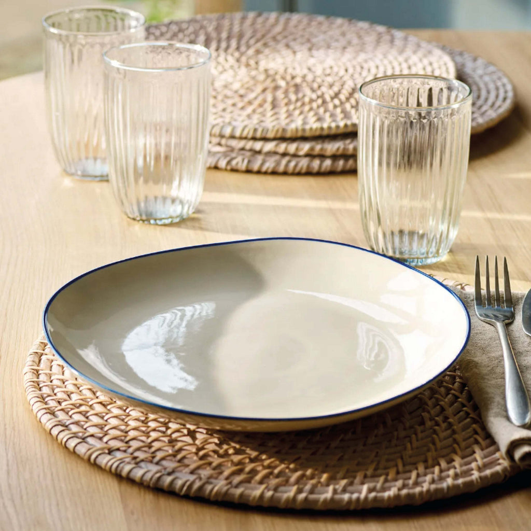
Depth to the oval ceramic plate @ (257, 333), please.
78.2 centimeters.
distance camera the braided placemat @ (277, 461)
67.8 centimeters.
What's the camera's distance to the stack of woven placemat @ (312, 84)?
120.2 centimeters.
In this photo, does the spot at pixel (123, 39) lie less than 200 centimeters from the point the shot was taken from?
Yes.
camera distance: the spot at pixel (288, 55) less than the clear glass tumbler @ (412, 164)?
No.
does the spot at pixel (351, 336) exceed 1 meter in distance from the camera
No.
